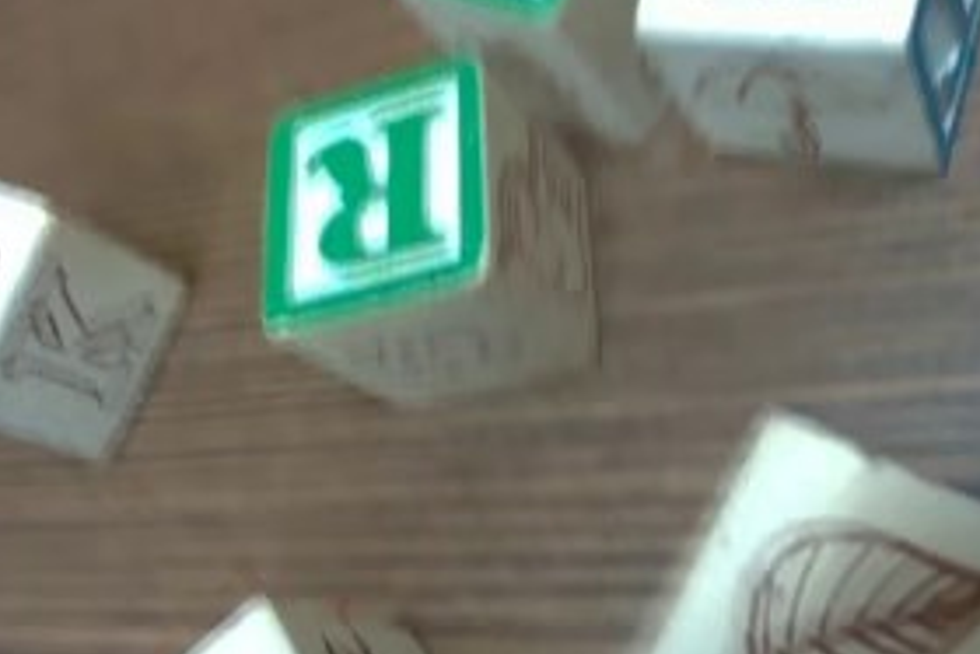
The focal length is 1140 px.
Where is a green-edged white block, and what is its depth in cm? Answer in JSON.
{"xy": [428, 292], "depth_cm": 12.2}
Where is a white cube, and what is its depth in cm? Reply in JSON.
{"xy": [8, 320], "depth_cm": 15.1}
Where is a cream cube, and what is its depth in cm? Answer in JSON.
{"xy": [855, 652], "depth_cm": 9.0}
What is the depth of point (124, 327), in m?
0.168
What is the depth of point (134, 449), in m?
0.171
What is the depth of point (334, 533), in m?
0.151
